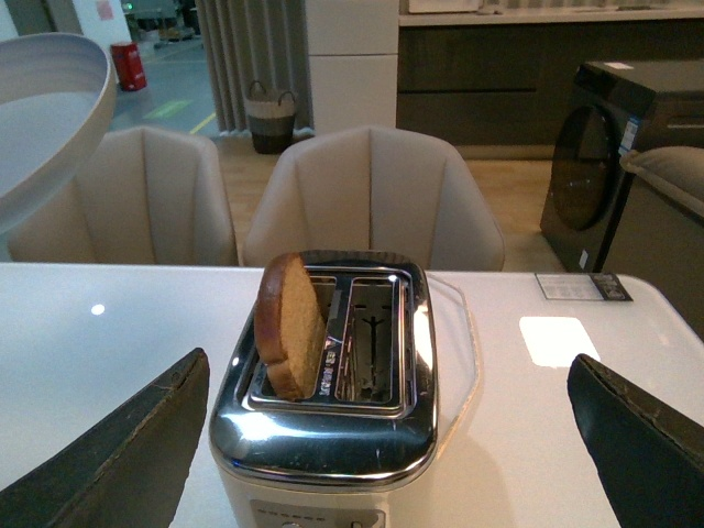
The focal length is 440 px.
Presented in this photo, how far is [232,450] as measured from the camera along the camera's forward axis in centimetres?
26.8

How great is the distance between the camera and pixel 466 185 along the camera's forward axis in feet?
2.793

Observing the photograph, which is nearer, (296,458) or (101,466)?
(101,466)

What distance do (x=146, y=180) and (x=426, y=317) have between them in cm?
80.4

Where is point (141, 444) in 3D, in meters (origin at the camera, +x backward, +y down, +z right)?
(-0.072, 0.029, -0.035)

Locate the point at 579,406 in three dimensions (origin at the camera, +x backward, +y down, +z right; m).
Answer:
(-0.096, 0.030, 0.050)

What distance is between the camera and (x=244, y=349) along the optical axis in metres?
0.339

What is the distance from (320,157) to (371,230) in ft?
0.606

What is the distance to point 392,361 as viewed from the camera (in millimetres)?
322

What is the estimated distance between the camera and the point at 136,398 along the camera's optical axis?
80 mm

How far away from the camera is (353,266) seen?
423 mm

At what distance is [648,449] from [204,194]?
90.6 centimetres

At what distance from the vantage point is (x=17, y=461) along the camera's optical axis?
46.9cm

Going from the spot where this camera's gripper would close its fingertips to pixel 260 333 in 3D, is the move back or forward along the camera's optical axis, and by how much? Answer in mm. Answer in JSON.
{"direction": "forward", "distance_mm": 192}

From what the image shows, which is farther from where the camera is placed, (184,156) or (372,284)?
(184,156)

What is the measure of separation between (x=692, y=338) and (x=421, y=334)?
1.674 feet

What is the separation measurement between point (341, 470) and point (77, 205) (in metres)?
0.937

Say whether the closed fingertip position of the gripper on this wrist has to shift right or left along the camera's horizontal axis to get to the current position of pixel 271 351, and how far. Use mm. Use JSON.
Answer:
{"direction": "left", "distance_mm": 61}

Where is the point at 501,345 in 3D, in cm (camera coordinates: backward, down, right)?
(-60.5, 10.6, 20.6)

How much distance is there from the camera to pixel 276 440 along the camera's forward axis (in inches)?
10.63

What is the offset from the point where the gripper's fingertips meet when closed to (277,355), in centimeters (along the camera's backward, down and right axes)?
(-19.2, 3.5, -5.7)

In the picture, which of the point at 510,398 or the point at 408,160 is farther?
the point at 408,160

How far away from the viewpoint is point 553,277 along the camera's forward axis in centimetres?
74.0

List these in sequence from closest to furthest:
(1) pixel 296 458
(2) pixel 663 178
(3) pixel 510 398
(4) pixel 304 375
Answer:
1. (1) pixel 296 458
2. (4) pixel 304 375
3. (3) pixel 510 398
4. (2) pixel 663 178

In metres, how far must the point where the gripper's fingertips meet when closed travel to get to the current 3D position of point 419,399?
0.206

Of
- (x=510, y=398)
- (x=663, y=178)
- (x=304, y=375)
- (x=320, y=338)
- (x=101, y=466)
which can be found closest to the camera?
(x=101, y=466)

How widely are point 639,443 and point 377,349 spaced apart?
382 millimetres
